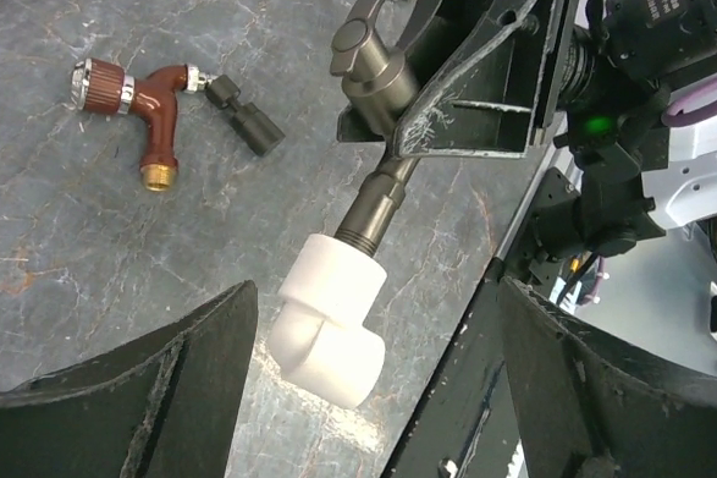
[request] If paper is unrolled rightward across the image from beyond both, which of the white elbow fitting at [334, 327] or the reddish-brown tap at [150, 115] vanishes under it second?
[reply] The white elbow fitting.
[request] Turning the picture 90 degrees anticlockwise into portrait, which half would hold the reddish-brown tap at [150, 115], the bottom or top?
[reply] Bottom.
